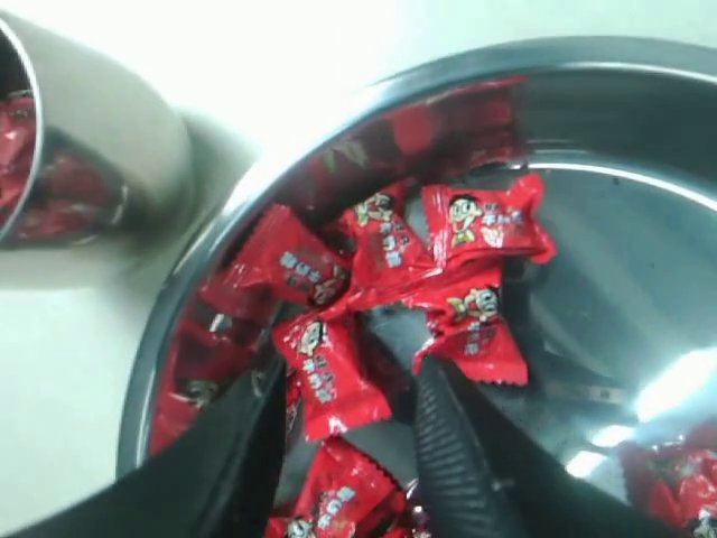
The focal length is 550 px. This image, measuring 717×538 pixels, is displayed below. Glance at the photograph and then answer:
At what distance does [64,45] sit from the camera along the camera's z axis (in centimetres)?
13.8

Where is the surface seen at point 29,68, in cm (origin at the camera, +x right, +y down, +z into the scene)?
(-6.9, -3.7, 11.8)

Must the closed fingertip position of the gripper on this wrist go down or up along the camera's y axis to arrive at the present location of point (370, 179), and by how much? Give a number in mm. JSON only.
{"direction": "up", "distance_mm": 51}

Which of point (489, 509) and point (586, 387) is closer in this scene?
point (489, 509)

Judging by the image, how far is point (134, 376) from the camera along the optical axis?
15.4 centimetres

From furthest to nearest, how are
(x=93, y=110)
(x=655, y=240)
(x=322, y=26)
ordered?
(x=322, y=26)
(x=655, y=240)
(x=93, y=110)

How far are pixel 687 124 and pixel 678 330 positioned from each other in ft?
0.184

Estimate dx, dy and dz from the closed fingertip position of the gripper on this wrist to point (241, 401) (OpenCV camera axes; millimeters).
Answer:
(-19, -6, -28)

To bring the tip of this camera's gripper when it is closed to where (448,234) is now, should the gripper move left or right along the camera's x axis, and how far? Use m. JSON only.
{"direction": "right", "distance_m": 0.026}

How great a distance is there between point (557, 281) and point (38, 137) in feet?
0.449

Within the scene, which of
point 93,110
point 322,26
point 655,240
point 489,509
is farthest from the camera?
point 322,26

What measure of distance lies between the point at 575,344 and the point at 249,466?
0.365ft

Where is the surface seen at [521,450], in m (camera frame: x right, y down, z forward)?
(0.024, 0.030, 0.080)

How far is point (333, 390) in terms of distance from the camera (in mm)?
163

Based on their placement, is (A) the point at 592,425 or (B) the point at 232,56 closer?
(A) the point at 592,425

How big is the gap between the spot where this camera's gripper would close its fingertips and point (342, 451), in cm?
5.6

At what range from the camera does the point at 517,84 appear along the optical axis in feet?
0.452

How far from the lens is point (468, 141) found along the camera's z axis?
0.159 meters

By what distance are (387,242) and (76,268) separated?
8.6 centimetres

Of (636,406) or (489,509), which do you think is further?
(636,406)

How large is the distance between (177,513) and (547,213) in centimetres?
13.2

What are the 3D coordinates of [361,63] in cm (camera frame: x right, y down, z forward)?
(0.1, -5.9, 18.0)

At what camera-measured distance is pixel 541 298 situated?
6.39 inches

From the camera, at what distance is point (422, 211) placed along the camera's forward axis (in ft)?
0.545

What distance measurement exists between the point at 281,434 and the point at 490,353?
0.068 m

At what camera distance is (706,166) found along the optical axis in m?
0.147

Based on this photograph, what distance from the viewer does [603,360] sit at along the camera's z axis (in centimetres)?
15.8
